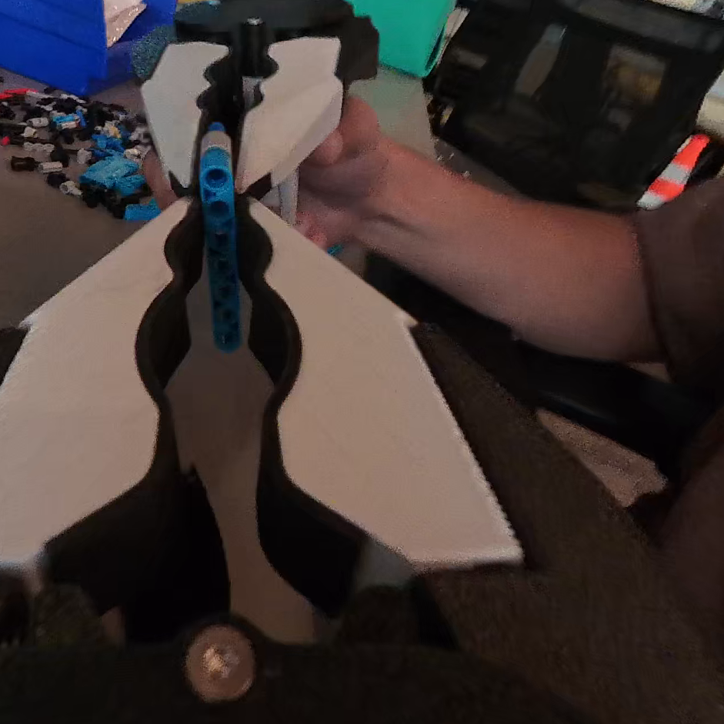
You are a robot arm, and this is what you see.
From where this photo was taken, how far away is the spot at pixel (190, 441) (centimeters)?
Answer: 26.3cm
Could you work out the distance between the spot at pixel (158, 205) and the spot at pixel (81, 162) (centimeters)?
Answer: 11.2cm
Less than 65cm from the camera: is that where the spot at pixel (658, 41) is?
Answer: no
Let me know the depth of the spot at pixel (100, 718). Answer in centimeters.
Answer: 5.0cm
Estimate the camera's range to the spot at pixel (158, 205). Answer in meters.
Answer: 0.364m
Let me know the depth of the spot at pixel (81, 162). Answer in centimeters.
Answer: 41.9cm
